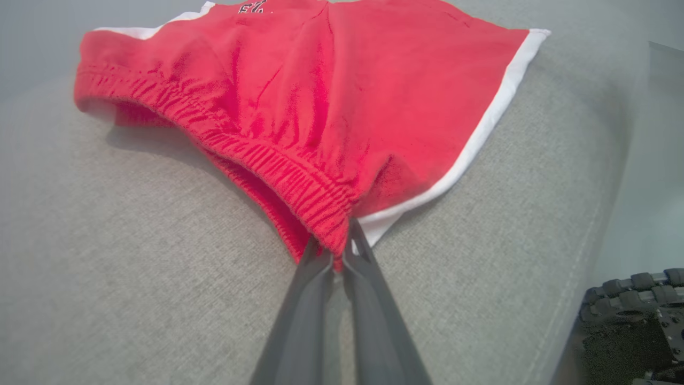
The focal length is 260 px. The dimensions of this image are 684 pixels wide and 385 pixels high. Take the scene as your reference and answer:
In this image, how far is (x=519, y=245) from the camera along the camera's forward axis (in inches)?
5.22

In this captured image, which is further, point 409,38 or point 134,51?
point 409,38

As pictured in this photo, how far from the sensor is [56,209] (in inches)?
5.13

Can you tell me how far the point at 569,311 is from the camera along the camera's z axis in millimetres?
120

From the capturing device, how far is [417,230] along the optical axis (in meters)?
0.133

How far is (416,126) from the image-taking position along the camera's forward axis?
0.161 meters

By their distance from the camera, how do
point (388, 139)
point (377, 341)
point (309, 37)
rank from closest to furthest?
point (377, 341) → point (388, 139) → point (309, 37)

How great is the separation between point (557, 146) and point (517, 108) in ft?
0.133

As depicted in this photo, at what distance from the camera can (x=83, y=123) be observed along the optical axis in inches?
6.92

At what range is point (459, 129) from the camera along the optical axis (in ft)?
0.532

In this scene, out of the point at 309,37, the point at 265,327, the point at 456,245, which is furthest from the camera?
the point at 309,37

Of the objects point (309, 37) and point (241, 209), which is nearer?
point (241, 209)

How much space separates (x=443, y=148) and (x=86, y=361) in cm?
19.1

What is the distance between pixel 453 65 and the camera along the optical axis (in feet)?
0.644

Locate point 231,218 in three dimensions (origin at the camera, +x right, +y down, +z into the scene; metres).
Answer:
(-0.055, 0.007, 0.131)

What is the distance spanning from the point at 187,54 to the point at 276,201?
0.113 metres

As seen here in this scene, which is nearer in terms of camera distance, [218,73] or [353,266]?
[353,266]

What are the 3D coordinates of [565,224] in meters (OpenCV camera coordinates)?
(0.123, 0.011, 0.141)

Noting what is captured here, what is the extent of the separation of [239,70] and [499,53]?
20.2cm

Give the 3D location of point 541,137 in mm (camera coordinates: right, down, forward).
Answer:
(137, -46, 176)

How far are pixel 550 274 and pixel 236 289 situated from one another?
14.9 centimetres

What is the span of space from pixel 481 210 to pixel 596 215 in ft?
0.234

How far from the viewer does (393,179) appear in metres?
0.126
